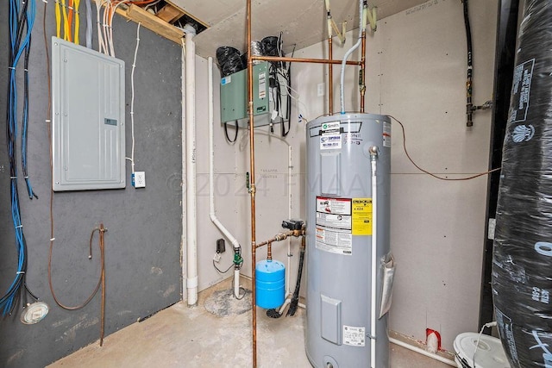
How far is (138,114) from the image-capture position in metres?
1.83

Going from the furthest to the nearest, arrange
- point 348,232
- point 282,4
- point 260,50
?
point 260,50 > point 282,4 > point 348,232

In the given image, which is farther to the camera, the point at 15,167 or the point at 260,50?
the point at 260,50

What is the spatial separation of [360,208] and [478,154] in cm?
82

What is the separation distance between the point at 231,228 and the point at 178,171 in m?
0.87

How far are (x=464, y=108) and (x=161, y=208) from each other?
2270 millimetres

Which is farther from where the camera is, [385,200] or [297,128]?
[297,128]

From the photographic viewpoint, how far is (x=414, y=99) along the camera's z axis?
63.1 inches

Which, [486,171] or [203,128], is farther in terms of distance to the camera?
[203,128]

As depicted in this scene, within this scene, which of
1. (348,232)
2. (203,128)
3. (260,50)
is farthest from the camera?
(203,128)

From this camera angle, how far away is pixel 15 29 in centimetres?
129

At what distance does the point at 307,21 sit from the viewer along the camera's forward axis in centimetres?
179

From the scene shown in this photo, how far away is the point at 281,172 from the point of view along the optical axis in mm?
2289

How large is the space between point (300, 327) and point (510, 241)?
1.54 metres

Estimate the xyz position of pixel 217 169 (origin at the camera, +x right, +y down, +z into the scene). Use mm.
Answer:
(-596, -150, 2459)

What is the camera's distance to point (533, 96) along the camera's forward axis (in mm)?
702

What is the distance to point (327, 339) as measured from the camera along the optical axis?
4.47 ft

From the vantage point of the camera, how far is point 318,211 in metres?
1.38

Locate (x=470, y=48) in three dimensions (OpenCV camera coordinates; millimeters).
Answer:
(1131, -787, 1396)

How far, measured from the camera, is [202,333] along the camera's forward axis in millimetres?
1760

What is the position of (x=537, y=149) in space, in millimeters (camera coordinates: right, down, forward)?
(739, -97, 677)

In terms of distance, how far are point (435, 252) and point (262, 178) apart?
1.54 m

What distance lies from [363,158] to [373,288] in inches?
27.1
